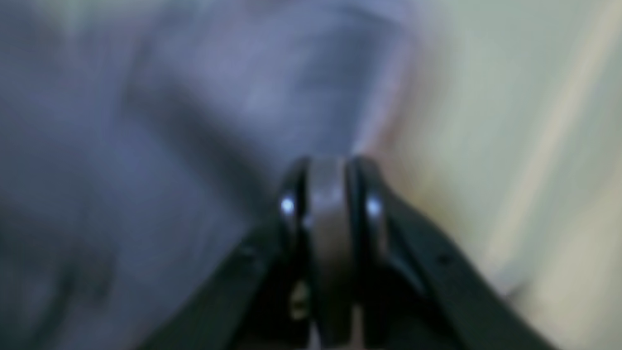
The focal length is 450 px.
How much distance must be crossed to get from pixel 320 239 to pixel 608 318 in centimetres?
15.8

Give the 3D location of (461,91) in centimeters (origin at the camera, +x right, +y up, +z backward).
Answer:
(6.8, 3.7, -20.3)

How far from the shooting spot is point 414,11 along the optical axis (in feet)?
0.692

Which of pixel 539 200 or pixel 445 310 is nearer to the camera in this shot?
pixel 445 310

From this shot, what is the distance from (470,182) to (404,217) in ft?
0.364

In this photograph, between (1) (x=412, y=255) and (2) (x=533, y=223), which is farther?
(2) (x=533, y=223)

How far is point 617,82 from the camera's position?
204 mm

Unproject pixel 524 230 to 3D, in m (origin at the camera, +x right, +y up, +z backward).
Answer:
(0.093, -0.024, -0.187)

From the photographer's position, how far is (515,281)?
182 millimetres

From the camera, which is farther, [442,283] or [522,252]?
[522,252]

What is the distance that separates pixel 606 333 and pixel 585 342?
0.035 feet

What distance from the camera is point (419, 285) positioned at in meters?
0.076

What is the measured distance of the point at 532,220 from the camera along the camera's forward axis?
0.618 feet

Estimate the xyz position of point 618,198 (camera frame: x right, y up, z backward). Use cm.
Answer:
(13.7, -1.0, -19.0)

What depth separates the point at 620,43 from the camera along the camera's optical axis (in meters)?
0.209

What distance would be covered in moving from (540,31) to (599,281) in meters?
0.117

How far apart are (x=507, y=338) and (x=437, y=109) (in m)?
0.153

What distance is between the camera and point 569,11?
0.213 m

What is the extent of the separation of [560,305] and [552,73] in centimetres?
10.5

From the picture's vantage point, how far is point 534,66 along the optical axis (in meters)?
0.206

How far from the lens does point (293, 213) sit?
0.098 m
